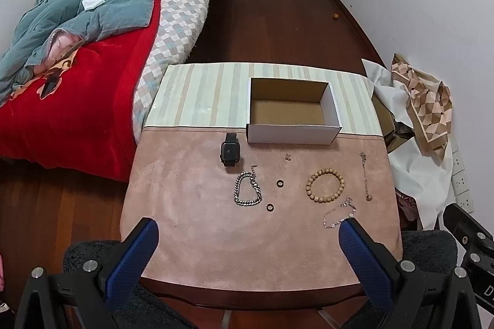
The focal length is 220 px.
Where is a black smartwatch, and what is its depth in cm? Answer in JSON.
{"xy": [230, 154], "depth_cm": 39.3}
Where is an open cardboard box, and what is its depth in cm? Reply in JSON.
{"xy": [292, 133], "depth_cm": 41.5}
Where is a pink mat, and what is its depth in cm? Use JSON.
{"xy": [182, 199], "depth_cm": 39.9}
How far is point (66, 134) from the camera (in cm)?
47.5
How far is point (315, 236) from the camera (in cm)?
37.1
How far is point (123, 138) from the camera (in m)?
0.480
